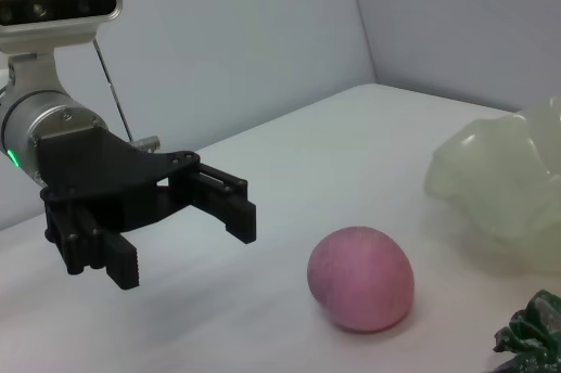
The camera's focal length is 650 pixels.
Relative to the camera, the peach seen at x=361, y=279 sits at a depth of 15.8 in.
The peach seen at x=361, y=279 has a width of 2.4 in.
